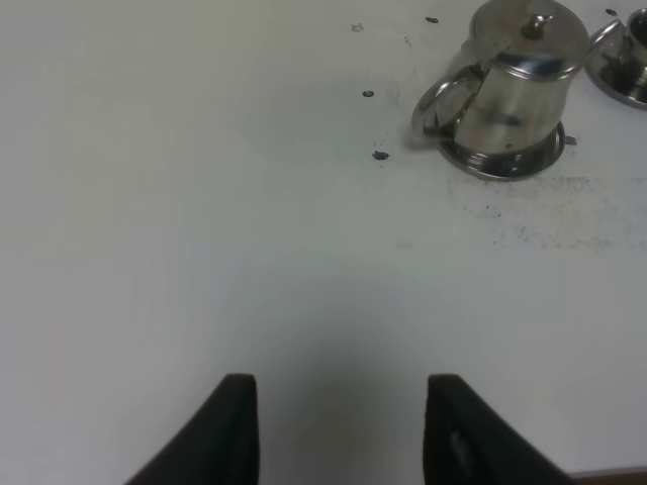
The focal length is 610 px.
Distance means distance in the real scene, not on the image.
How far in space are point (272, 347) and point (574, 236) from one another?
0.689 ft

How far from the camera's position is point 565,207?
1.373 feet

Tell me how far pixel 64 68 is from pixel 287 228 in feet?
0.745

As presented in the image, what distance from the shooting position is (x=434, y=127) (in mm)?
411

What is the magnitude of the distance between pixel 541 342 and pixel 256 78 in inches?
11.13

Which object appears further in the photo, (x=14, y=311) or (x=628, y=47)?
(x=628, y=47)

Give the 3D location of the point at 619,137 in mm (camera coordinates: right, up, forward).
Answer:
(217, 75, 456)

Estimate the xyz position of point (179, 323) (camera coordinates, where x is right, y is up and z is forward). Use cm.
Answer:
(-8.4, -4.9, 36.0)

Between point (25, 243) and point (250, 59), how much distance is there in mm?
219

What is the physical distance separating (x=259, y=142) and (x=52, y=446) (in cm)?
23.4

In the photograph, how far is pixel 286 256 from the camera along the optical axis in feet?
1.276

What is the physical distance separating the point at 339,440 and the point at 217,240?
0.479 ft

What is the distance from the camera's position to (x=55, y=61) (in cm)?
47.9

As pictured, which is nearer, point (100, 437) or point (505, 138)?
point (100, 437)

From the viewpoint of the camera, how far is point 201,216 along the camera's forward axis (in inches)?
15.88

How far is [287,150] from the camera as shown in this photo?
438 millimetres

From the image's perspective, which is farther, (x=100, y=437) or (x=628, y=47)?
(x=628, y=47)

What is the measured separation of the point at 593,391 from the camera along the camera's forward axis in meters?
0.346

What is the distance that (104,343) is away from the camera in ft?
1.153

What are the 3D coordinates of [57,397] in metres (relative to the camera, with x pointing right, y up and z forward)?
(-0.143, -0.084, 0.333)

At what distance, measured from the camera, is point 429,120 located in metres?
0.408
